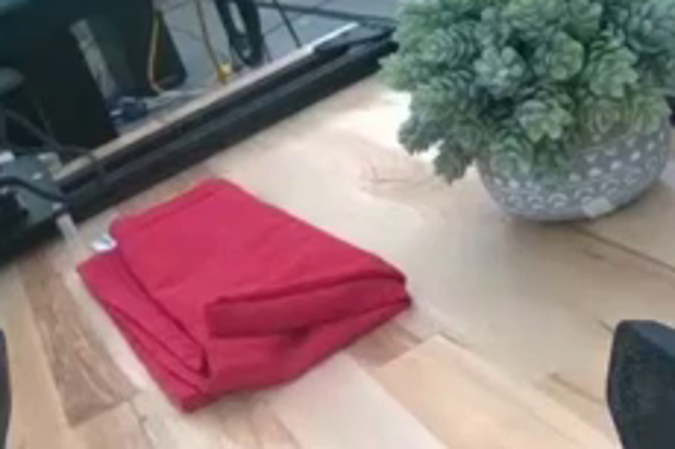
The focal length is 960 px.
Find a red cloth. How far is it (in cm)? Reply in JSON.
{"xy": [286, 283], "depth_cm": 50.5}
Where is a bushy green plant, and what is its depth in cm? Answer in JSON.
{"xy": [541, 63], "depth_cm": 40.1}
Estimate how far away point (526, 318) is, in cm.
41.9
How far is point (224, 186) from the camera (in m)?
0.674
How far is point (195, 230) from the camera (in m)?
0.627
